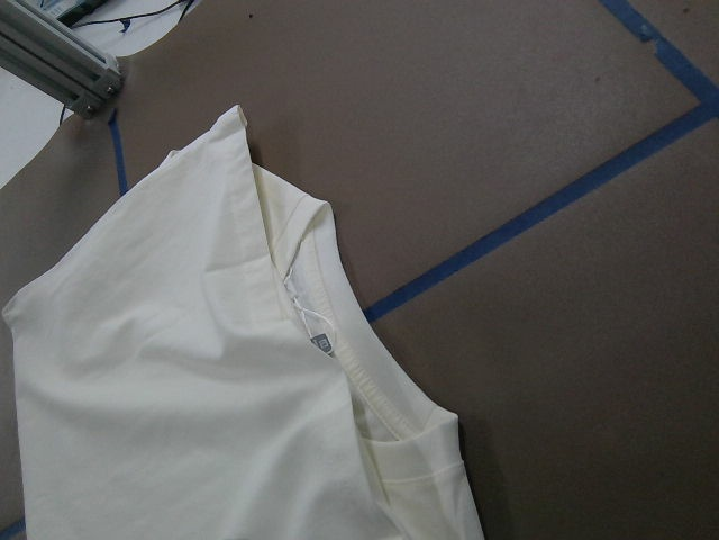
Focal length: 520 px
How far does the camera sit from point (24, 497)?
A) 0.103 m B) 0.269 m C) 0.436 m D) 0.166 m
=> C
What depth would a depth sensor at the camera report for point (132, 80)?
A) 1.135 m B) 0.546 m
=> B
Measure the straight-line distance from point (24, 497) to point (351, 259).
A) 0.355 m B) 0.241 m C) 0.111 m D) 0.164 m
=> A
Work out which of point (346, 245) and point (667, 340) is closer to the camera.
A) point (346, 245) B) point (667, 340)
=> B
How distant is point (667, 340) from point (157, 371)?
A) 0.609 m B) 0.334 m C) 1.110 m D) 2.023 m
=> B
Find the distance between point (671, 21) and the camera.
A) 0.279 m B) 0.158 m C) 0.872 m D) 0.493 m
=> A
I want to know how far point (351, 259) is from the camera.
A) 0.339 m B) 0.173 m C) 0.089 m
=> A
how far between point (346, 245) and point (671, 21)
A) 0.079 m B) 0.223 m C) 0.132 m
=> B
